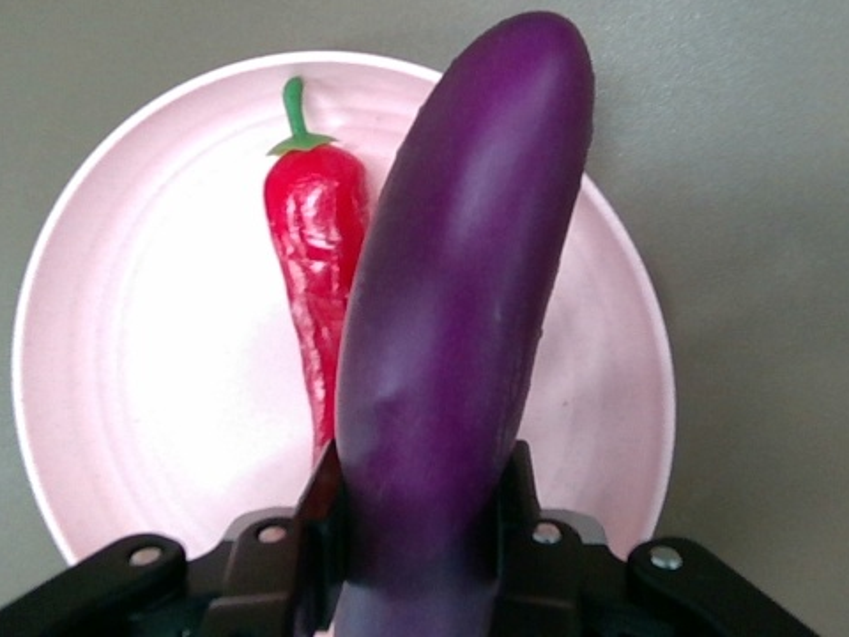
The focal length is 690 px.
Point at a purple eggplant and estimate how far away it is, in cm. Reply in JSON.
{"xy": [453, 283], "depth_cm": 11.7}
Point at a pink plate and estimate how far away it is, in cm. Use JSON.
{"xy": [163, 416], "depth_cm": 22.2}
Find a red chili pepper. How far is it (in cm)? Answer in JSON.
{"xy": [315, 193], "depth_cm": 18.7}
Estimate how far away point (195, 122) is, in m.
0.20
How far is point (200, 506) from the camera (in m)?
0.22
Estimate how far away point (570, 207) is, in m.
0.13
